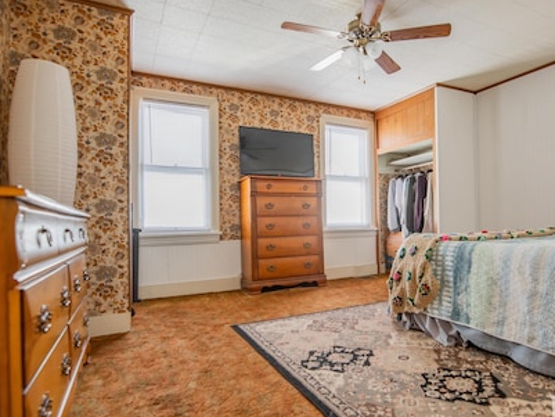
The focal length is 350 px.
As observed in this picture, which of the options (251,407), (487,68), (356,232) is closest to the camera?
(251,407)

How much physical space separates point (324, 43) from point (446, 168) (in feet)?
6.80

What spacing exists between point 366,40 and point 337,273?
3000 mm

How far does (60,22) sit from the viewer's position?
2.75m

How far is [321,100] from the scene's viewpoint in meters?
4.78

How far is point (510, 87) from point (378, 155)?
1.84m

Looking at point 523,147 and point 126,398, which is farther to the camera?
point 523,147

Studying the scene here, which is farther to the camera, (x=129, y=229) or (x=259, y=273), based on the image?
(x=259, y=273)

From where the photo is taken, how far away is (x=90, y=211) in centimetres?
274

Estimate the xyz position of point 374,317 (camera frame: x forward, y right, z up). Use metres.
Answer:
(2.70, 0.79, -0.88)

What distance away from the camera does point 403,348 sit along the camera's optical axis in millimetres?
2023

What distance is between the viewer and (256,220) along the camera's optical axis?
401cm

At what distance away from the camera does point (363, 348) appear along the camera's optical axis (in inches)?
81.4

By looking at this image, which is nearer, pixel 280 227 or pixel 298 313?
pixel 298 313

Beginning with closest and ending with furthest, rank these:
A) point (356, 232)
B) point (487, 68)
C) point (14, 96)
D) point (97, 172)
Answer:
point (14, 96), point (97, 172), point (487, 68), point (356, 232)

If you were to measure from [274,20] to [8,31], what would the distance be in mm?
1786

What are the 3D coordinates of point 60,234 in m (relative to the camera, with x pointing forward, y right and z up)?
(1.37, -0.75, -0.10)

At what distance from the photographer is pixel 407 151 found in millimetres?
5105

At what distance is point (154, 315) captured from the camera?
3.18 m

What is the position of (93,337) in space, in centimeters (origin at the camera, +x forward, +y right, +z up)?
(260, -124, -90)

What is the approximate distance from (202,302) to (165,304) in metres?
0.36

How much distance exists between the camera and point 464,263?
205 centimetres

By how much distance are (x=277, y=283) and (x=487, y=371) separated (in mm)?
2598
